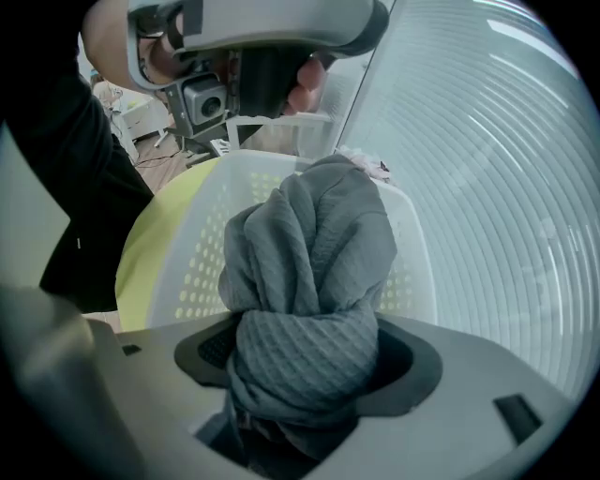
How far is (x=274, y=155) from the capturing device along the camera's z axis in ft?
0.53

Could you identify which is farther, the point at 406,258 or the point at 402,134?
the point at 402,134

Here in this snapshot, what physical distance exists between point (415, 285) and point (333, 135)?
0.84m

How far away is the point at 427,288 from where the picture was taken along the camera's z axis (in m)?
0.13

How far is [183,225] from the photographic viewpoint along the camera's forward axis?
10.8cm

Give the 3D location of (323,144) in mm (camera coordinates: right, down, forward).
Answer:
(145, -615, 812)

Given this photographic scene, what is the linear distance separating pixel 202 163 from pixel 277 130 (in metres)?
1.67

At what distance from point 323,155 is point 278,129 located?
4.167 ft

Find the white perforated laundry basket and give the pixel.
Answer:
(202, 263)

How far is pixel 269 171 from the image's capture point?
0.567 feet

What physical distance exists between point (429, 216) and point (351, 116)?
1.792ft

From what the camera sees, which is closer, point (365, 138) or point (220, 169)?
point (220, 169)

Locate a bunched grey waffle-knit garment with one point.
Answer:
(310, 244)

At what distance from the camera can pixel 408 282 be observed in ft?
0.50

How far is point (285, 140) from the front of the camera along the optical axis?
1644 millimetres

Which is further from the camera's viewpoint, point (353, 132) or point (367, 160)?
point (353, 132)

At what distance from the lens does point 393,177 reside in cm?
39.0

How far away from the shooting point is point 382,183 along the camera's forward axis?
176 millimetres

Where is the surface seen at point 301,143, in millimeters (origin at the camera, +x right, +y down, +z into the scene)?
(0, -1011, 1328)
